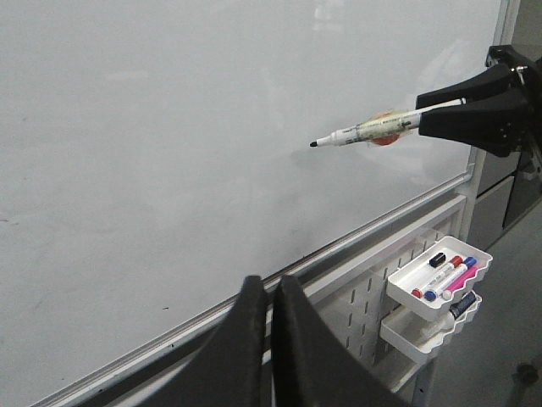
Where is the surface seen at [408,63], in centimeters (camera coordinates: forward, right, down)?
(49.1, 16.0, -14.4)

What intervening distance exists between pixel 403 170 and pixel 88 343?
0.426m

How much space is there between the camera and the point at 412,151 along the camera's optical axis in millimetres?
566

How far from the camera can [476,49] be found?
60.1 centimetres

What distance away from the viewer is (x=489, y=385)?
1.321 m

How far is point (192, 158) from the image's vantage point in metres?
0.322

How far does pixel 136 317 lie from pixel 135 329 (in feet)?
0.035

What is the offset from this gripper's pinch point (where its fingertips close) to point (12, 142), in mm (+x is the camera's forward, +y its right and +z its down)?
(120, -145, -58)

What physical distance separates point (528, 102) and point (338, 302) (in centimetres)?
34.9

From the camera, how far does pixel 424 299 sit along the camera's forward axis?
0.635 m

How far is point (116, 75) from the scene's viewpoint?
265mm

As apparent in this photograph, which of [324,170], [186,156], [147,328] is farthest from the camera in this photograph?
[324,170]

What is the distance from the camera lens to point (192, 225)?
13.46 inches

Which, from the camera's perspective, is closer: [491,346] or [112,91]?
[112,91]

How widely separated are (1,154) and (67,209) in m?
0.051

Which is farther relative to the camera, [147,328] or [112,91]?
[147,328]

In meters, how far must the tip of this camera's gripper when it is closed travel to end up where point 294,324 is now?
0.031

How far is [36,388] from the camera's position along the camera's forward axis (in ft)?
0.955

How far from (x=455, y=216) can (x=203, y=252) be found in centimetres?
55.6

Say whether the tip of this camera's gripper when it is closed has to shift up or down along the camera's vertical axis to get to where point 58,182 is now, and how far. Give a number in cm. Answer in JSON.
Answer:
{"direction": "up", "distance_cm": 3.5}

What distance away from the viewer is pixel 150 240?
318 millimetres

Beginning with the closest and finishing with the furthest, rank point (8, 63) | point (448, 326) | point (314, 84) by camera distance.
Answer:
point (8, 63) < point (314, 84) < point (448, 326)

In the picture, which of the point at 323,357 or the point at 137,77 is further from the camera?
the point at 137,77

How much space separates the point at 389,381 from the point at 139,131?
28.57 inches

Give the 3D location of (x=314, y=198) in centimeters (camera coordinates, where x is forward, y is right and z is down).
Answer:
(44.6, 4.6, 1.3)

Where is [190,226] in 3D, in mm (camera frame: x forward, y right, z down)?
(340, -66, 33)

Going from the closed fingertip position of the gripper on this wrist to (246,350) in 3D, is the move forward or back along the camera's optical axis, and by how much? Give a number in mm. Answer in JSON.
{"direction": "back", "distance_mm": 40}
